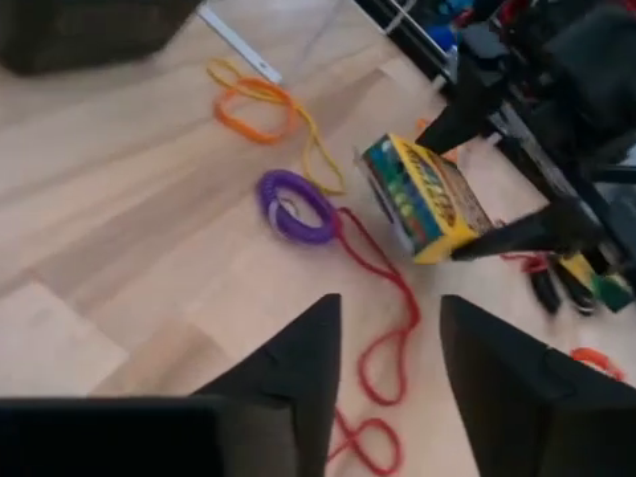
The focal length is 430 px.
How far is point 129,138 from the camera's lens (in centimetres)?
21.6

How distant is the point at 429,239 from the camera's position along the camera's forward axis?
23.5 centimetres

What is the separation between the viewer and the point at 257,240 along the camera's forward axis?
0.741ft

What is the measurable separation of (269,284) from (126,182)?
0.261 ft

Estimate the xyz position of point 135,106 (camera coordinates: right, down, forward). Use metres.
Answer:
(-0.094, -0.068, 0.231)

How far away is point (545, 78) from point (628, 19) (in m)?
0.05

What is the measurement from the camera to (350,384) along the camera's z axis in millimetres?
205

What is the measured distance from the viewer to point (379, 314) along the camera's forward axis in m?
0.25

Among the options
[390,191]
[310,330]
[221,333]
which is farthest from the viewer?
[390,191]

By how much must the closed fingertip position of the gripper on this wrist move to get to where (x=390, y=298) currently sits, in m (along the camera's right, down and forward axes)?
(0.025, 0.017, 0.152)

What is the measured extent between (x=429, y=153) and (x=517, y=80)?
0.240 ft

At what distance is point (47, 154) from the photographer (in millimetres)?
187

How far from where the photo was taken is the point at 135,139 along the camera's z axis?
0.22 m

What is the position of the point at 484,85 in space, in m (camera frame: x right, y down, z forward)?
(0.106, -0.098, 0.266)

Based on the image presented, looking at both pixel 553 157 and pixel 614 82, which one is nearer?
pixel 614 82

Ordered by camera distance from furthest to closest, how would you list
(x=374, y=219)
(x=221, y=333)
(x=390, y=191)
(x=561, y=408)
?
1. (x=374, y=219)
2. (x=390, y=191)
3. (x=221, y=333)
4. (x=561, y=408)

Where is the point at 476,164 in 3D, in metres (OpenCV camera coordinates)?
(0.187, -0.087, 0.493)

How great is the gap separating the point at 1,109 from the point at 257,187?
0.382 ft

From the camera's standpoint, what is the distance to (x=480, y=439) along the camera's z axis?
0.08 meters

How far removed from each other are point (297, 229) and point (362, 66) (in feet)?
0.95

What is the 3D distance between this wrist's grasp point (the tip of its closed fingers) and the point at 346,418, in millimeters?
105

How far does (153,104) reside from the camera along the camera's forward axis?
240mm

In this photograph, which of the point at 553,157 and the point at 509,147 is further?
the point at 509,147

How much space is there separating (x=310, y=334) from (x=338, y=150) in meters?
0.26

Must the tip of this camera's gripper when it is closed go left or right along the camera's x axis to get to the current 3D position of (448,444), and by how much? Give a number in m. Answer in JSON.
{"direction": "right", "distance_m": 0.049}

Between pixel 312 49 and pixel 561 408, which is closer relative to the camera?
pixel 561 408

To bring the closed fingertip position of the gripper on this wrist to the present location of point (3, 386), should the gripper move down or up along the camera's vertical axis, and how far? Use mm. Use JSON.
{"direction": "down", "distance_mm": 24}
